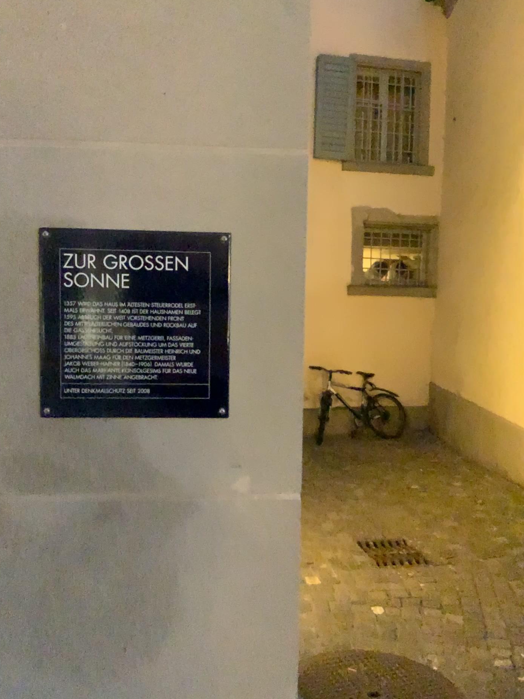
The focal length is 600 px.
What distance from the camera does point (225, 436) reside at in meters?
0.92

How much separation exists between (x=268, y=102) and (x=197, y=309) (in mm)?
320

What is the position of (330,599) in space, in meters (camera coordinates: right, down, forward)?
(0.36, 1.33, 3.22)

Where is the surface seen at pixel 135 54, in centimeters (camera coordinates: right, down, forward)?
(-18, -43, 87)

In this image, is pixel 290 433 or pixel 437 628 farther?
pixel 437 628

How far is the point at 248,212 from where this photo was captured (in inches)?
35.2

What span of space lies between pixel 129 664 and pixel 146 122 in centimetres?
82

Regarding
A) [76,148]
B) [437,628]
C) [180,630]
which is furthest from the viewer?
[437,628]

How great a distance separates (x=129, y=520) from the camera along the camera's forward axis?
3.01ft

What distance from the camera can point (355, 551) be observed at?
12.9 feet

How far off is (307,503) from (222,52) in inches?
175

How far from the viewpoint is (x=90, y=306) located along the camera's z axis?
0.89 metres

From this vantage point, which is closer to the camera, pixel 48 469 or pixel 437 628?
pixel 48 469

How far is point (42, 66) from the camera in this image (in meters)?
0.87

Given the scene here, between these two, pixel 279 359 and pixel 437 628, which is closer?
pixel 279 359

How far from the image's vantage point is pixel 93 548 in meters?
0.92

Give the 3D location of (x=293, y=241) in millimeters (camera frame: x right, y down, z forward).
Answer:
(47, -162, 901)

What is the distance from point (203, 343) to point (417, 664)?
231cm

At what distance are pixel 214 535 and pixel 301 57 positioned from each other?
719mm

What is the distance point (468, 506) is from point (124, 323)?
15.0 feet

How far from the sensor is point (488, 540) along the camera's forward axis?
410 cm

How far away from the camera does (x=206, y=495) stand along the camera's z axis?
92 centimetres

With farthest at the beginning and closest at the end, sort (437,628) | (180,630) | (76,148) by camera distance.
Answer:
(437,628) > (180,630) > (76,148)
